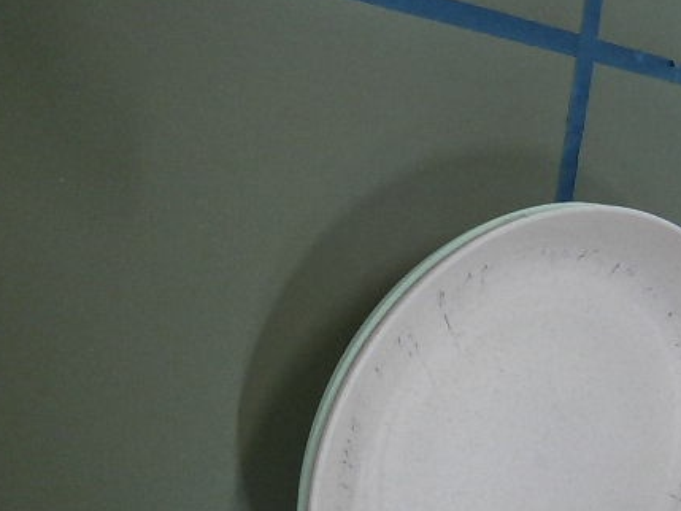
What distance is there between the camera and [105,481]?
0.260 metres

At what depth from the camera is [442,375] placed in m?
0.292

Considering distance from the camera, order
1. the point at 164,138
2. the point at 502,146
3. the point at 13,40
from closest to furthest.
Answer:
the point at 13,40, the point at 164,138, the point at 502,146

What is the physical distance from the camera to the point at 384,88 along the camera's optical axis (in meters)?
0.278

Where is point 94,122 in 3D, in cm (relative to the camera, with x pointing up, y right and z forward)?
(4.3, -7.9, 24.2)

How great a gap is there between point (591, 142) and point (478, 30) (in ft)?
0.244

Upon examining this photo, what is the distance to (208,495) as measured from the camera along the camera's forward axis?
10.82 inches

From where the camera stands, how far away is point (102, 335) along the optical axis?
0.253 meters

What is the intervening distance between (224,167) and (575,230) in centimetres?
13.8

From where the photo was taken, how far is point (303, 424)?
0.934 ft

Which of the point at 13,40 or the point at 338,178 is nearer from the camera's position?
the point at 13,40

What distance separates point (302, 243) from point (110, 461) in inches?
3.93

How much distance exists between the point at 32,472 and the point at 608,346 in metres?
0.232

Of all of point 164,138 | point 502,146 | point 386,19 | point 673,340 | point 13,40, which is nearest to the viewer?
point 13,40

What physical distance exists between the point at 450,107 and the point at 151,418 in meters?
0.161

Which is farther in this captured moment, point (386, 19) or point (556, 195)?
point (556, 195)

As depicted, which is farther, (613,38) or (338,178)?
(613,38)

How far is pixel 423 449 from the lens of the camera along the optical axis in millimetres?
293

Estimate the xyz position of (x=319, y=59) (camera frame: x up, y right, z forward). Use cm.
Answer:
(7.1, -0.7, 26.7)

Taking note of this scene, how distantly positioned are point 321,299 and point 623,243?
0.415ft

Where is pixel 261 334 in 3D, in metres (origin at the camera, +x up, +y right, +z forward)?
(-0.029, -0.029, 0.274)

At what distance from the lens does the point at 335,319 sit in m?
0.284

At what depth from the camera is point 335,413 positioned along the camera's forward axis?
254mm
